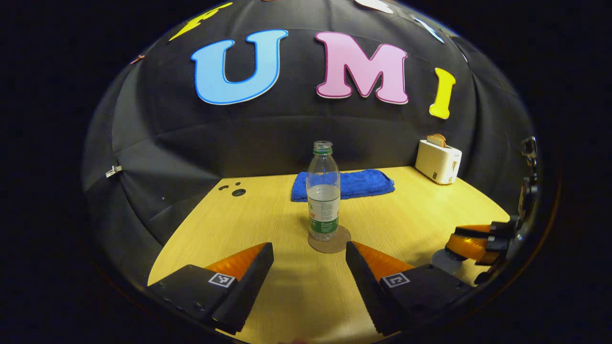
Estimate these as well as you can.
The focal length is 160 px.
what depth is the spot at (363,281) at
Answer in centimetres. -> 8.0
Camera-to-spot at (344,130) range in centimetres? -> 46.1
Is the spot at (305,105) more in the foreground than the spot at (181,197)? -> Yep
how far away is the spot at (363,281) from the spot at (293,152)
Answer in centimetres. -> 46.0
